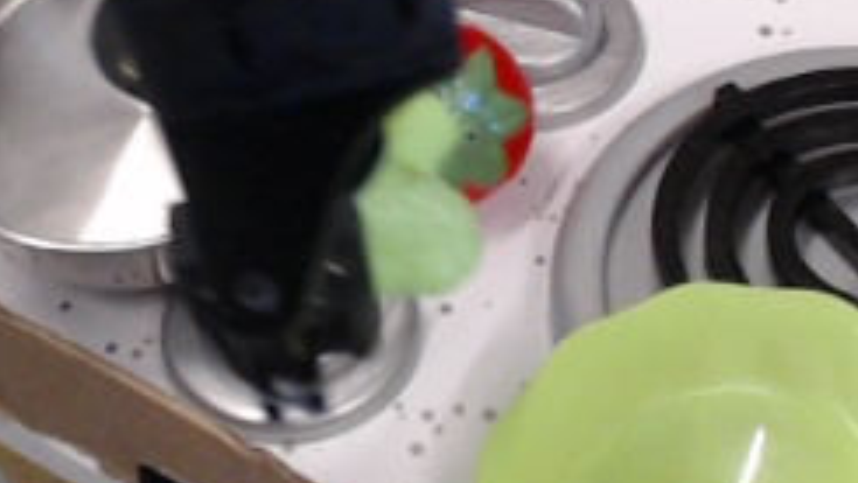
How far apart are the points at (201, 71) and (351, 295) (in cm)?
4.6
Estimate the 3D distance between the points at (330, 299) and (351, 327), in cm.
2.8
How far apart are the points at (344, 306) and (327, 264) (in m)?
0.013
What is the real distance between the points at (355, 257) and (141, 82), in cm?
4.2
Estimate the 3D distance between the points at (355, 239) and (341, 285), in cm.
1.1
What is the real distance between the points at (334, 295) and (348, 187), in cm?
1.7
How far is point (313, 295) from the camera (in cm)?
32.5
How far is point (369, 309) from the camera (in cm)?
33.4
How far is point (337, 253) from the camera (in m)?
0.316
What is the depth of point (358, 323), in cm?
33.6
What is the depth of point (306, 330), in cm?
31.2
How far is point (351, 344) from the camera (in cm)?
35.7
